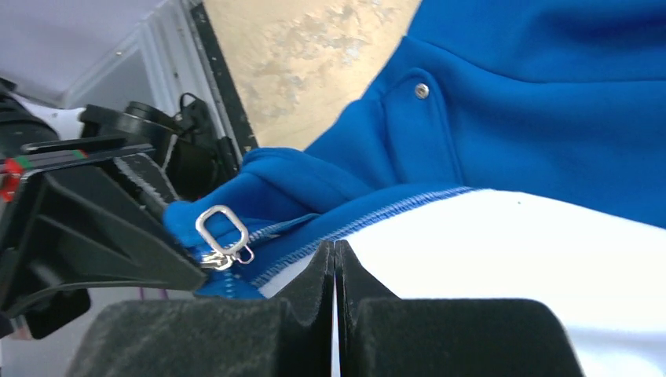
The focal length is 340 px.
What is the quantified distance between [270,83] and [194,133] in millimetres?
118

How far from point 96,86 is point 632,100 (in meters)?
0.701

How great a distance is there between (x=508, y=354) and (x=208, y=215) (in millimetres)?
147

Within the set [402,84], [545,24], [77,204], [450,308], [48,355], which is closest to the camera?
[450,308]

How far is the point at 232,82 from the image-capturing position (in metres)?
0.450

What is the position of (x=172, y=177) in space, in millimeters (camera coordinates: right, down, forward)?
(-171, -14, 349)

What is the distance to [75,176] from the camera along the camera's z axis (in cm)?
15.5

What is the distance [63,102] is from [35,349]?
0.405 metres

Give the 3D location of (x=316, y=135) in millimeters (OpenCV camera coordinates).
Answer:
(-25, -63, 383)

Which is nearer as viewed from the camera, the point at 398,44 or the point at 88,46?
the point at 398,44

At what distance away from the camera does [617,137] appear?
0.774 feet

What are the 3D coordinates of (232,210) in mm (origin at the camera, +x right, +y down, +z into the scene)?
(-54, 9, 172)

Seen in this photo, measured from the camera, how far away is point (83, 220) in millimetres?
154

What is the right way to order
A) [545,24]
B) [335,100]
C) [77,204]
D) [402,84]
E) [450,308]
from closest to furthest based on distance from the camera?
1. [450,308]
2. [77,204]
3. [545,24]
4. [402,84]
5. [335,100]

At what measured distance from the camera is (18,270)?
0.524 feet

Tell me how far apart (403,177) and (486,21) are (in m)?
0.155

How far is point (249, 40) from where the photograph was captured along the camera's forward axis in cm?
45.4

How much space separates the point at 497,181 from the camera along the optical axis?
11.10 inches

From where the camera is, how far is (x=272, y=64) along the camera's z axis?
429mm

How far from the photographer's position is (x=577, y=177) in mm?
252

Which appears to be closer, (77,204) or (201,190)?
(77,204)

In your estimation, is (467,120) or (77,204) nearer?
(77,204)
